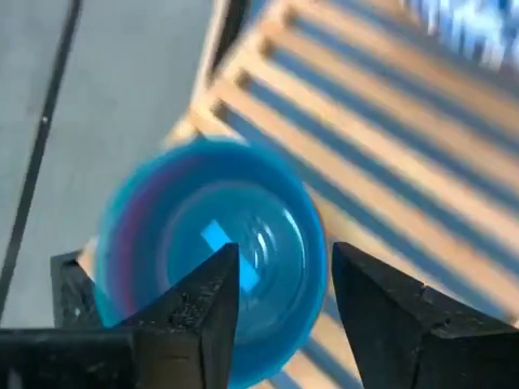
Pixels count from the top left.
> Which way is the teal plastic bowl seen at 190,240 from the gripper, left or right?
I'd say left.
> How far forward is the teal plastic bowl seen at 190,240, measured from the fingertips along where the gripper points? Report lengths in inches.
Still 3.5 inches.
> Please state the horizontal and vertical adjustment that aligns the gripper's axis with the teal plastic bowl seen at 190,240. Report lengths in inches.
Move the gripper 1.9 inches left and 1.5 inches down.
